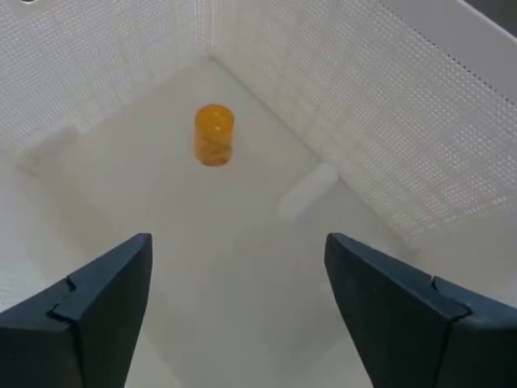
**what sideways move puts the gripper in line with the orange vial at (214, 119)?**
That's 1.1 cm to the left.

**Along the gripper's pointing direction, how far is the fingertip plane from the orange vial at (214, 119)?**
Roughly 22.6 cm ahead of the tips.

